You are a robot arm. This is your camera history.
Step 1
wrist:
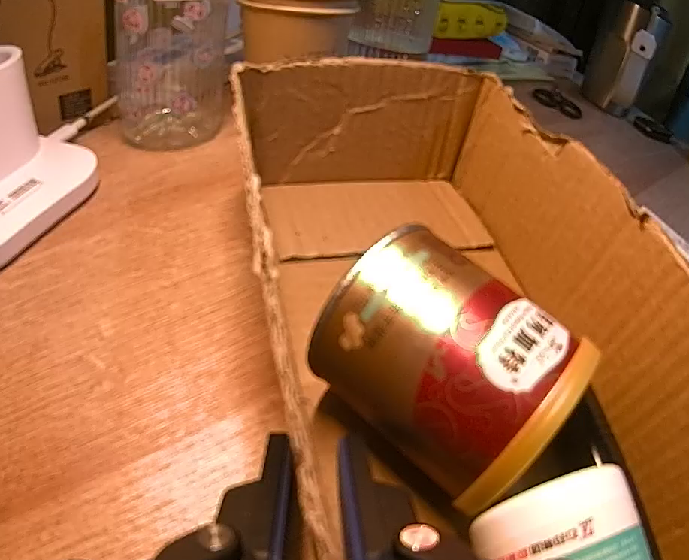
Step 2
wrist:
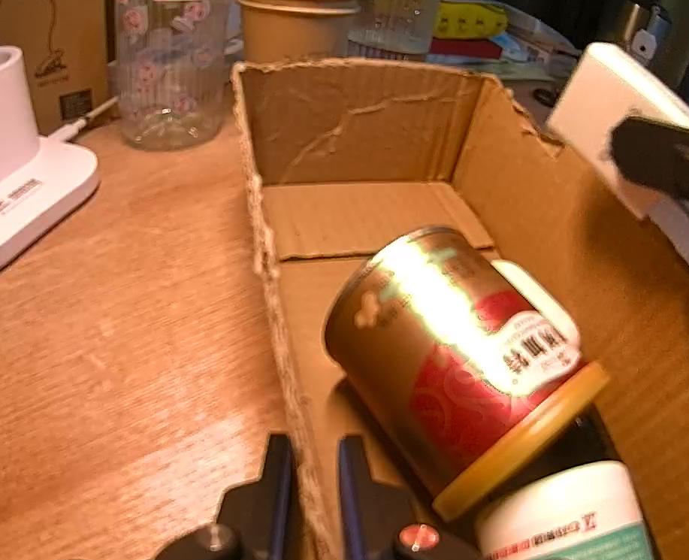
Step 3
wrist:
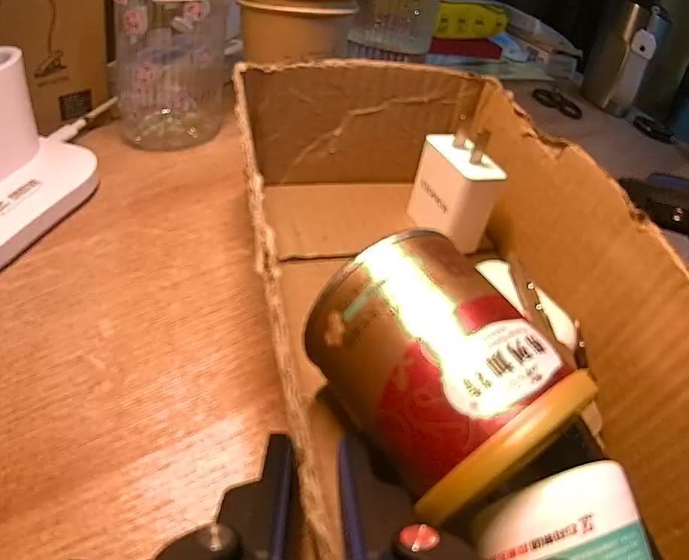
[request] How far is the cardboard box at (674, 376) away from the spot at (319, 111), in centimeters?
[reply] 17.8 centimeters
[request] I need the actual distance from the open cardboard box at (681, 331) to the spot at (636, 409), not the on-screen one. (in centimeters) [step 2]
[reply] 3.2 centimeters
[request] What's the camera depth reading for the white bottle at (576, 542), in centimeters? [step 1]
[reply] 7.5 centimeters
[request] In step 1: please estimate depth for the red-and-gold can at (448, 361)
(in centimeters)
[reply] 10.0 centimeters
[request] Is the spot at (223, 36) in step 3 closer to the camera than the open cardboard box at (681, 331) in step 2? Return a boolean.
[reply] false
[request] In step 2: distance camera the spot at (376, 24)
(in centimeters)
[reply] 26.2 centimeters
